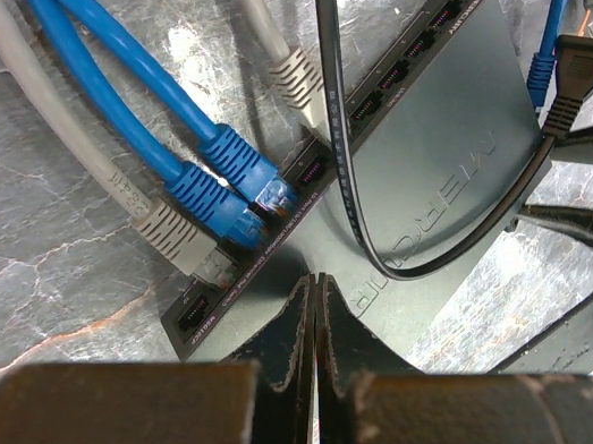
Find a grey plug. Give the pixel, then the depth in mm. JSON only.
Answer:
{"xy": [174, 235], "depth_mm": 133}

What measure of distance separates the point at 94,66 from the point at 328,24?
58 millimetres

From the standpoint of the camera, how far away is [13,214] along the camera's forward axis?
0.122 meters

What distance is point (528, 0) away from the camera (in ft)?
0.630

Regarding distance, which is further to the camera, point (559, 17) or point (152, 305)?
point (559, 17)

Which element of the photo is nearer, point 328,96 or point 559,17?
point 328,96

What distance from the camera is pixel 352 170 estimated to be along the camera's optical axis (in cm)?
12.8

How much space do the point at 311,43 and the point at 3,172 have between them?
9.7 cm

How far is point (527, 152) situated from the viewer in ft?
0.631

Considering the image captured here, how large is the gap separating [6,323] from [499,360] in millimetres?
310

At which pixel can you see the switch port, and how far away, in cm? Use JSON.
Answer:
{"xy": [395, 74], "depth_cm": 15.4}

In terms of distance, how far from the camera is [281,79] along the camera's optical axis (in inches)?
5.38

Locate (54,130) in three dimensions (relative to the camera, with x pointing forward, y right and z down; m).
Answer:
(0.111, -0.059, -0.022)

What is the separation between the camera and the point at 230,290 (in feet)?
0.466

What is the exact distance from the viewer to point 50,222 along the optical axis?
127 mm

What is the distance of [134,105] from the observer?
127mm

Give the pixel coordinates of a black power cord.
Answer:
(342,184)

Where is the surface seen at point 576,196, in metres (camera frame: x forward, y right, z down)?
(0.286, 0.188, -0.017)

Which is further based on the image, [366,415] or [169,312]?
[169,312]

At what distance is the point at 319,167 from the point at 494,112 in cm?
7.5
